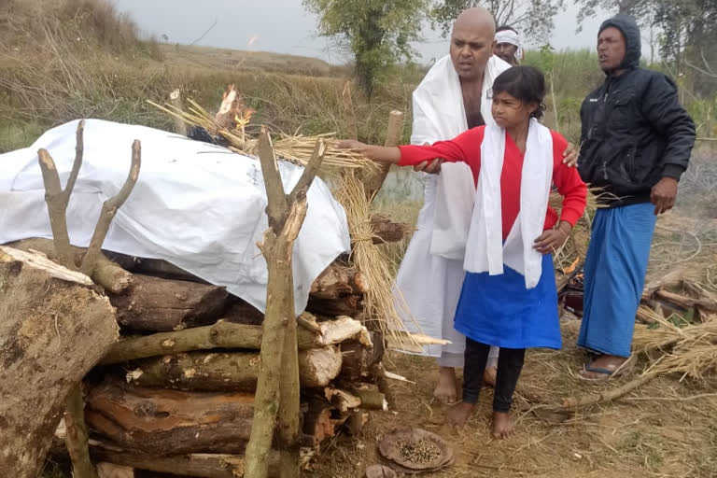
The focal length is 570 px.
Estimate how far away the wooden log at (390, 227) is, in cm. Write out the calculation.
Edge pixels: (372, 228), (411, 228)
Physical size ≈ 19.7 cm
Apparent size = 411 - 372 = 39 px
Distance from the camera = focal length · physical size / apparent size = 570 · 19.7 / 39 = 287.9 cm
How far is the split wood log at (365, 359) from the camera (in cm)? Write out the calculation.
Edge pixels: (370, 331), (370, 378)
Physical size ≈ 19.1 cm
Apparent size = 378 - 331 = 47 px
Distance from the camera = focal length · physical size / apparent size = 570 · 19.1 / 47 = 231.6 cm
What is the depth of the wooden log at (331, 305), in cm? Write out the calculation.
Edge pixels: (306, 306), (363, 306)
Physical size ≈ 24.0 cm
Apparent size = 363 - 306 = 57 px
Distance from the camera = focal length · physical size / apparent size = 570 · 24.0 / 57 = 240.0 cm
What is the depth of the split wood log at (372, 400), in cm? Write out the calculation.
Edge pixels: (352, 389), (388, 409)
Physical size ≈ 17.9 cm
Apparent size = √((388 - 352)² + (409 - 389)²) = 41 px
Distance from the camera = focal length · physical size / apparent size = 570 · 17.9 / 41 = 248.9 cm
